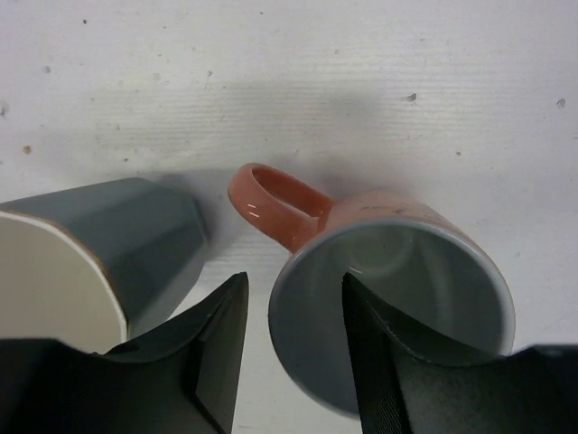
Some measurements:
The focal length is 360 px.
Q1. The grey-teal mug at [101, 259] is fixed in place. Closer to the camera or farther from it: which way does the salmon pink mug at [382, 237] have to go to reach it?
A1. Closer

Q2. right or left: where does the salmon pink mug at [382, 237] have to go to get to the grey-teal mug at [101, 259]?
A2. Left

